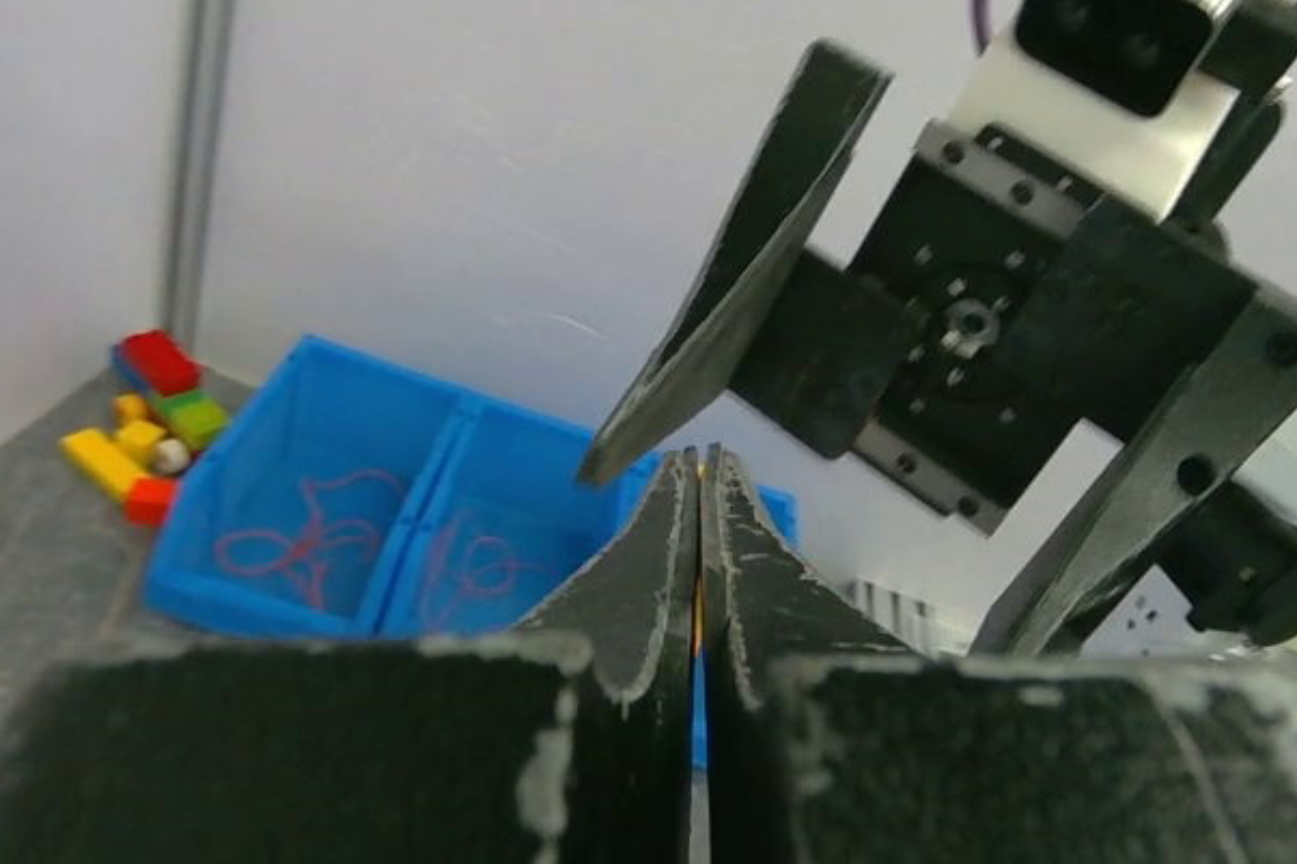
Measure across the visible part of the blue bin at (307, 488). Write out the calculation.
Real size ≈ 15.7 cm
Edges: (204, 453), (409, 545)
Size in pixels = √((409 - 204)² + (545 - 453)²) = 225 px
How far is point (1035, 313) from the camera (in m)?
0.23
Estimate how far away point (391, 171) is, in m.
0.81
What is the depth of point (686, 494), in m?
0.12
